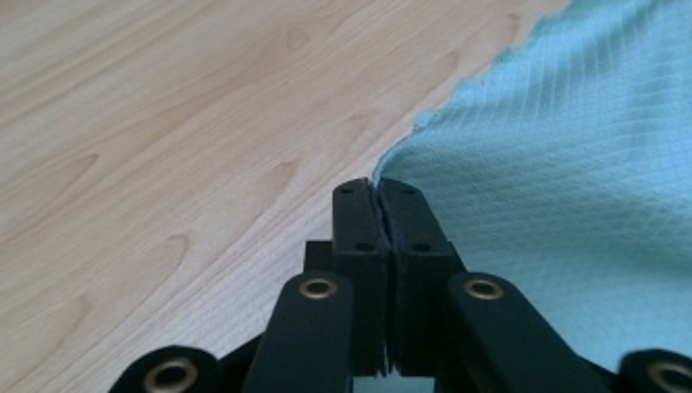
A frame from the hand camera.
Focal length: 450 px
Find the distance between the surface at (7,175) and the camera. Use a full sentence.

Looking through the camera, the surface at (7,175) is about 19.8 cm away.

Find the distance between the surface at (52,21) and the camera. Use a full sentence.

Looking through the camera, the surface at (52,21) is about 24.6 cm away.

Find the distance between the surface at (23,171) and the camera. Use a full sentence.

Looking through the camera, the surface at (23,171) is about 19.8 cm away.

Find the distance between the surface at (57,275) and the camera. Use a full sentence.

Looking through the camera, the surface at (57,275) is about 17.1 cm away.

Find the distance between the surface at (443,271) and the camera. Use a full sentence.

Looking through the camera, the surface at (443,271) is about 7.9 cm away.

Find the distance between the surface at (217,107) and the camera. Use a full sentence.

Looking through the camera, the surface at (217,107) is about 19.9 cm away.

